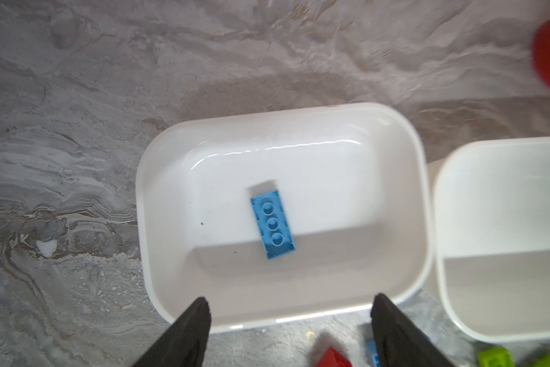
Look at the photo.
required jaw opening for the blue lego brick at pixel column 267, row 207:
3.0cm
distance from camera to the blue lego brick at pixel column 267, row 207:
22.9cm
